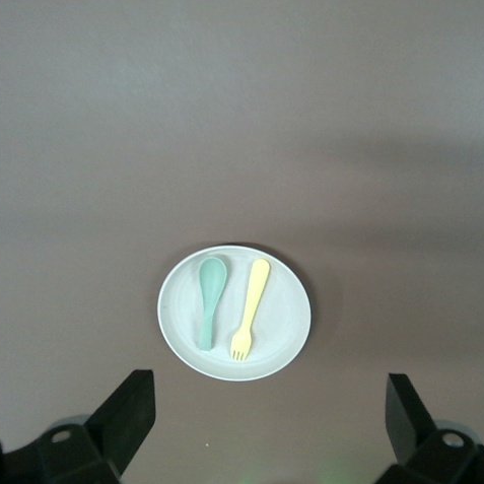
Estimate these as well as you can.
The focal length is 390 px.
Q1. how wide is the plate, more than 12 cm? Reply YES or NO.
A1. YES

Q2. How far are the plate near (283, 318) and the fork near (243, 341) from each other, in centimetres? Tell me briefly.
A2. Somewhere around 6.4 cm.

Q3. What's the distance to the grey-green spoon from the camera position, in centimetres? Answer in a sentence.
A3. It's 50.3 cm away.

